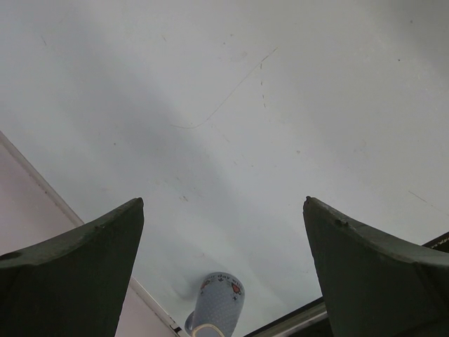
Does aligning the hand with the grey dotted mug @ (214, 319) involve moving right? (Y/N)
N

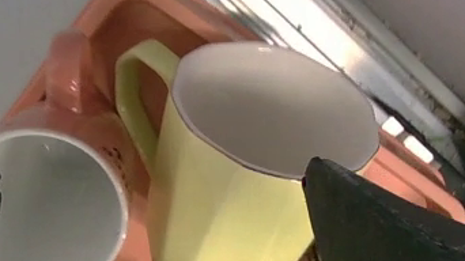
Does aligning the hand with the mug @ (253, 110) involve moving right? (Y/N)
Y

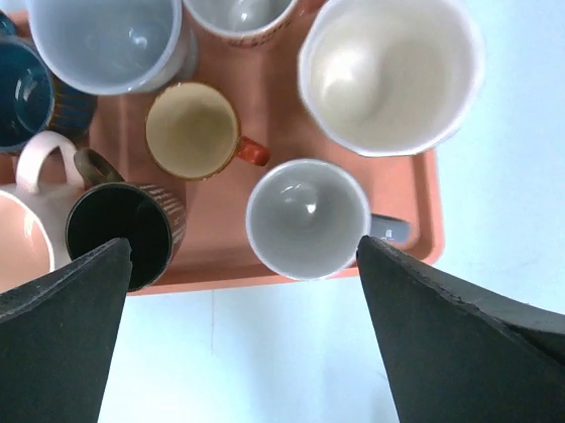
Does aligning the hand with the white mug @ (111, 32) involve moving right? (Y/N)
N

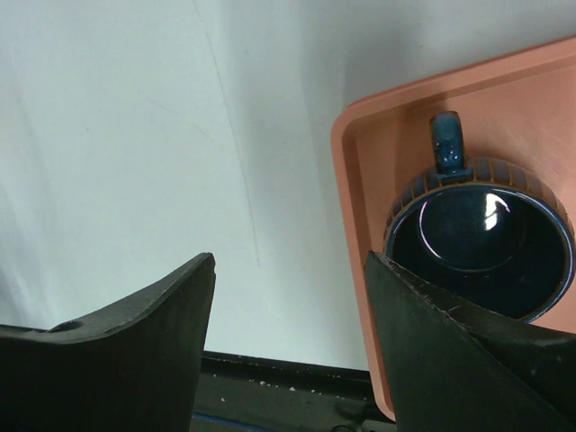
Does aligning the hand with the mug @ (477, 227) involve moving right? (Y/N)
Y

